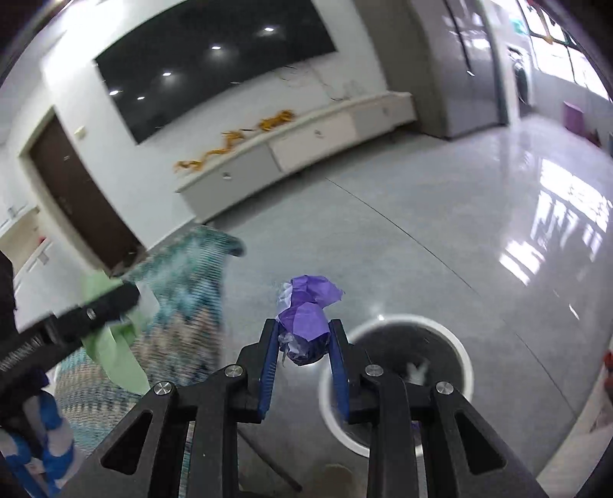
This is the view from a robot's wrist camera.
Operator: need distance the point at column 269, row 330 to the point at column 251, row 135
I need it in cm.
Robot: approximately 160.3 centimeters
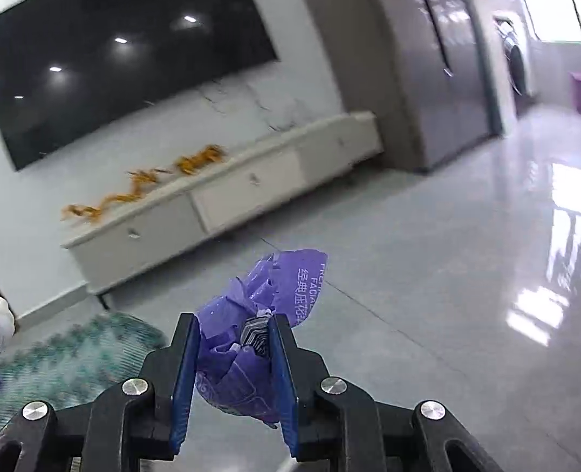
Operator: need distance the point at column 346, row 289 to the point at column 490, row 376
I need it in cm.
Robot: approximately 59.7 centimeters
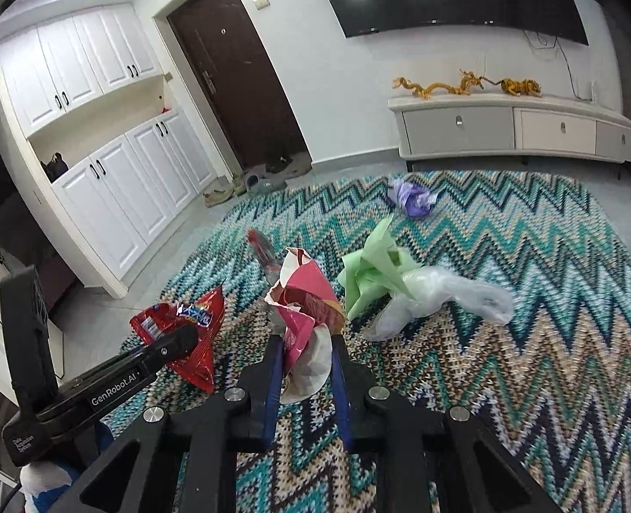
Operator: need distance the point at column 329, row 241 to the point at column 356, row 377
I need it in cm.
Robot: approximately 21.3 centimeters
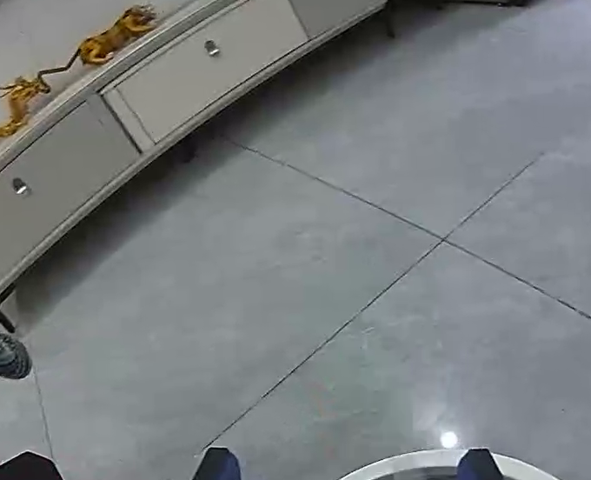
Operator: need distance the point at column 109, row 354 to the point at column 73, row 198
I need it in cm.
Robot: approximately 52.2 centimeters
